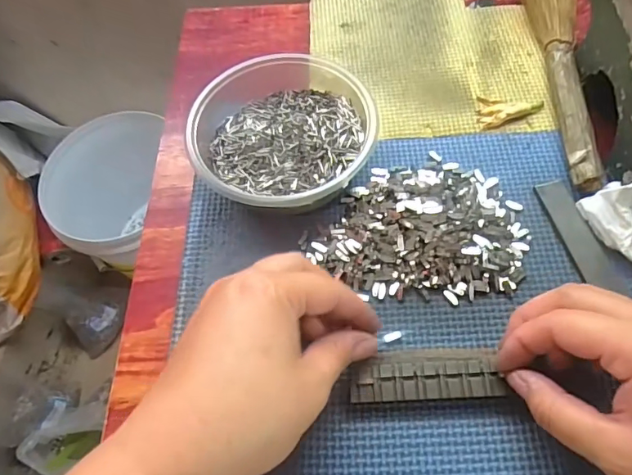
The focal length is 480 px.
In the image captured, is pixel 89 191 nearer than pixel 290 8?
No

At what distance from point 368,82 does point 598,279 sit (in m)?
0.209

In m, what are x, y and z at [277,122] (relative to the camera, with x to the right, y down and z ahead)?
(-0.025, -0.075, 0.314)

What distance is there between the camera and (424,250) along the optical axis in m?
0.279

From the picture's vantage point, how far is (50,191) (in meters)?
0.836

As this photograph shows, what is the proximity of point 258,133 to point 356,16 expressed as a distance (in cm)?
16.7

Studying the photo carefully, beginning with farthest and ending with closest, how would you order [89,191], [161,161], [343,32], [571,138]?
[89,191] → [343,32] → [161,161] → [571,138]

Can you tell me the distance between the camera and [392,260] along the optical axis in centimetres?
28.0

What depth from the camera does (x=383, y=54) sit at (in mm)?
376

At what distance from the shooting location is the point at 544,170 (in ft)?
1.026

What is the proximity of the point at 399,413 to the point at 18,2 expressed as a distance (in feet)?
2.754

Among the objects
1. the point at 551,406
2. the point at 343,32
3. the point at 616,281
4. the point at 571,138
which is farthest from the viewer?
the point at 343,32

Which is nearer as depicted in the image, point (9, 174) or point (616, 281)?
point (616, 281)

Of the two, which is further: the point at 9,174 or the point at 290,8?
the point at 9,174

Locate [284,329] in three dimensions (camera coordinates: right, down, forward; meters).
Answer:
(-0.013, 0.038, 0.196)

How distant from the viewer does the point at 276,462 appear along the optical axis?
0.621ft

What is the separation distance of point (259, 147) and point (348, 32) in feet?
0.514

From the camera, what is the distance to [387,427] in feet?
0.806

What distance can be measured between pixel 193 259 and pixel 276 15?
0.245 m

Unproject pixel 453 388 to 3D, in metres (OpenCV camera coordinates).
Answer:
(0.070, 0.077, 0.242)

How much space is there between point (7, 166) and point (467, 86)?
0.765 meters

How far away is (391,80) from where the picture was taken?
0.362 meters

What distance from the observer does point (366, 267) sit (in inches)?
11.11
